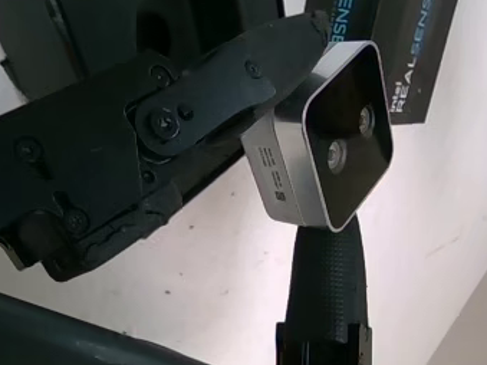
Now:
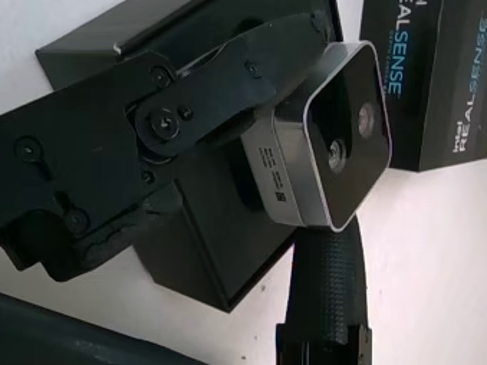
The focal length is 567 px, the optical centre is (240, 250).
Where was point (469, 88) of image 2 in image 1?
[410, 50]
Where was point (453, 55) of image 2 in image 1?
[396, 14]
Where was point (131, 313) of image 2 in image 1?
hidden
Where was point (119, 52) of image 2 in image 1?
out of view
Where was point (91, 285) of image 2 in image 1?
hidden
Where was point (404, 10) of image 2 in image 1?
out of view
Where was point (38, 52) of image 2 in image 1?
out of view
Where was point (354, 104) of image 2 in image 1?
on the gripper
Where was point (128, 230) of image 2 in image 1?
on the gripper
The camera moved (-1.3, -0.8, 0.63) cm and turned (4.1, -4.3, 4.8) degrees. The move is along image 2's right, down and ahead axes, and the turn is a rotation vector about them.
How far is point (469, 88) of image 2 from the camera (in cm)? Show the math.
Match in image 1: (410, 50)
Lens distortion: small
Corrected for the turn = (410, 50) rotated by (-4.1, 4.3, -4.8) degrees = (437, 75)
Parallax in x = 437 - 469 = -32 px
Pixels from centre = 437 - 240 = 197 px
Depth = (focal length * move right - pixels from centre * move ahead) / parallax = (567 * (-1.3) - 197 * 0.63) / (-32) = (-737.1 - 124.11) / (-32) = -861.21 / (-32) = 26.9 cm
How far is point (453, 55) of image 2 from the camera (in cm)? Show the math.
Match in image 1: (396, 14)
Lens distortion: small
Corrected for the turn = (396, 14) rotated by (-4.1, 4.3, -4.8) degrees = (419, 42)
Parallax in x = 419 - 453 = -34 px
Pixels from centre = 419 - 240 = 179 px
Depth = (focal length * move right - pixels from centre * move ahead) / parallax = (567 * (-1.3) - 179 * 0.63) / (-34) = (-737.1 - 112.77) / (-34) = -849.87 / (-34) = 25.0 cm
